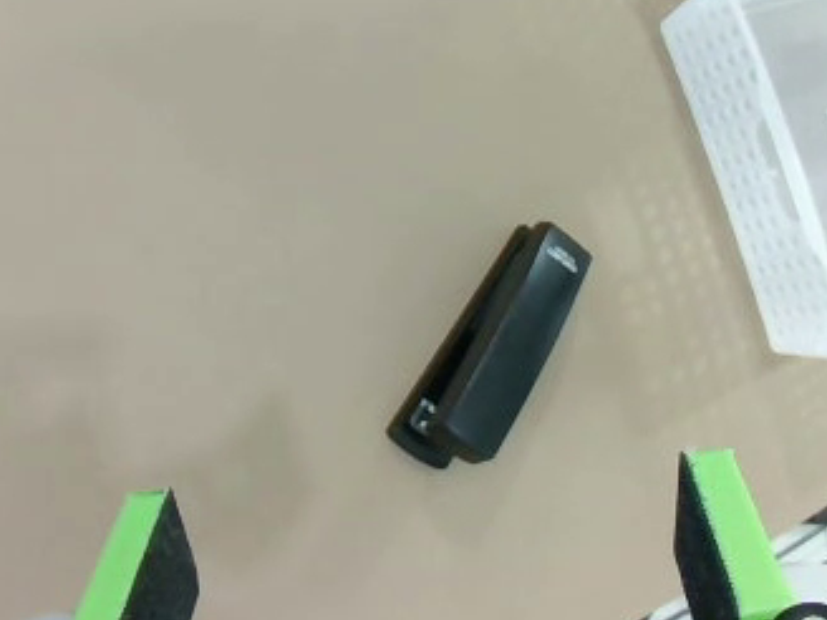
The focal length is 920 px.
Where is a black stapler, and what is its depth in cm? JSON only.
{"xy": [490, 346], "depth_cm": 37.7}
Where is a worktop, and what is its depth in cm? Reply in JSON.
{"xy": [165, 74], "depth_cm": 40.4}
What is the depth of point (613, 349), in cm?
44.1
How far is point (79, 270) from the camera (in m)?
0.383
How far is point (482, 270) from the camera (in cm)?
42.9
